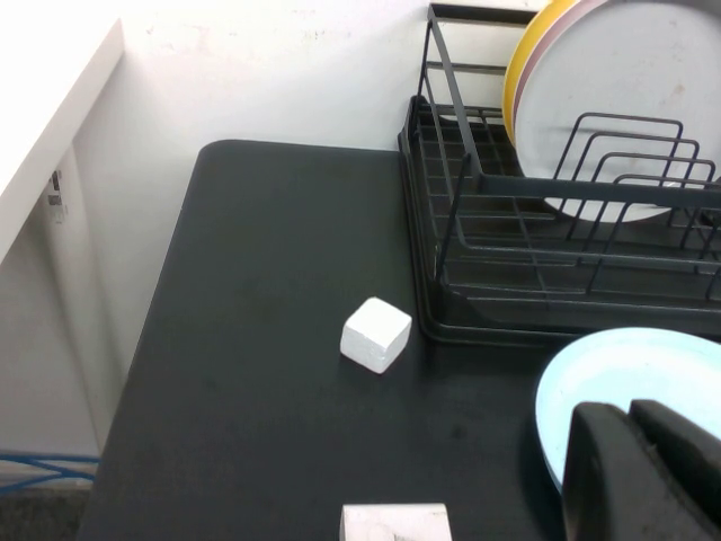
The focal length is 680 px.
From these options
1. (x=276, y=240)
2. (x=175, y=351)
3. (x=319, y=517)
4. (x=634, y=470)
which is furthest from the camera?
(x=276, y=240)

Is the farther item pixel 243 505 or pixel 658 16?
pixel 658 16

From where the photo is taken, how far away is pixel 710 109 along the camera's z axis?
0.539 meters

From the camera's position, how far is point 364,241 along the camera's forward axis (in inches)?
22.59

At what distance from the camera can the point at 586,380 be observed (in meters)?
0.458

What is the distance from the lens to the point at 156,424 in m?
0.412

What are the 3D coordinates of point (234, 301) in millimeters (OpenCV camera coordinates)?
(-90, 16, 503)

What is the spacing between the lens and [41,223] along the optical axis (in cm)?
75.9

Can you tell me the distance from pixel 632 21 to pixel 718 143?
0.129 metres

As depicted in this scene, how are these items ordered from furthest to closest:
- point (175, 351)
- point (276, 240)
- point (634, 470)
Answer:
1. point (276, 240)
2. point (175, 351)
3. point (634, 470)

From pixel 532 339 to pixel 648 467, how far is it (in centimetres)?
40.7

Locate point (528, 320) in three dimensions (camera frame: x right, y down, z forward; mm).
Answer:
(122, 29, 481)

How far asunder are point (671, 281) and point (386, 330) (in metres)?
0.243

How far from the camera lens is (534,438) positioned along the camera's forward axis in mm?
427

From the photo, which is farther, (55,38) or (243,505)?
(55,38)

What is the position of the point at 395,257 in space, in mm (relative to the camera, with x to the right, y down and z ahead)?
(33, -18, 561)

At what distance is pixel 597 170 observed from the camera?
0.554 metres

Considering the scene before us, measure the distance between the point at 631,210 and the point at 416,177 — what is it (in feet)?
0.606

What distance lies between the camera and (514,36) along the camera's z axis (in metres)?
0.674

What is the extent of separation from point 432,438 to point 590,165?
282 mm

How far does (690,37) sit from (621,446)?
50.7 cm

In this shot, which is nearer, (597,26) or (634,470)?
(634,470)

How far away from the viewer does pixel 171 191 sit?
30.27 inches
